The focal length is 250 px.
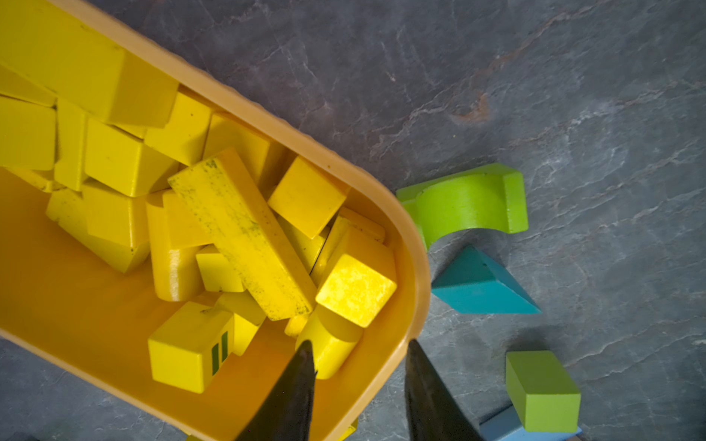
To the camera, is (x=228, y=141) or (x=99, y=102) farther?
(x=228, y=141)

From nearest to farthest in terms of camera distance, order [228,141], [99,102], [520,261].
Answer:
1. [99,102]
2. [228,141]
3. [520,261]

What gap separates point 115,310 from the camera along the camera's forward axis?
0.156 m

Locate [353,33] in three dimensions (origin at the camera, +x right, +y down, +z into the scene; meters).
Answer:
(0.000, -0.090, 0.127)

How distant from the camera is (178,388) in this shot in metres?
0.145

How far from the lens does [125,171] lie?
13.0 centimetres

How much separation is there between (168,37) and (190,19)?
0.053 feet

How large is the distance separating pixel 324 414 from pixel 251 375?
0.190ft

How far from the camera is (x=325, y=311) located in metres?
0.141

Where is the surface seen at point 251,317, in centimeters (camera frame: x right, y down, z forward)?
(-6.2, 5.5, 15.7)

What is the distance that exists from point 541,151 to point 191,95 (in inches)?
7.11

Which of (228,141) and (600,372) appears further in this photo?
(600,372)

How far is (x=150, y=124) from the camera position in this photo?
111 millimetres

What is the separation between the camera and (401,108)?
136mm

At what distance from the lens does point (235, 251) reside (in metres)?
0.127

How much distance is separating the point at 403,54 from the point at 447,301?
139 mm

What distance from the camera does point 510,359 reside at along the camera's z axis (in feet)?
0.569

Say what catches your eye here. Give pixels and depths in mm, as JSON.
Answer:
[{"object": "green arch", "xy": [470, 202], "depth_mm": 134}, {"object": "yellow cylinder", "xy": [330, 349], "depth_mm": 134}, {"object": "teal wedge", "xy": [482, 286], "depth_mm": 129}]
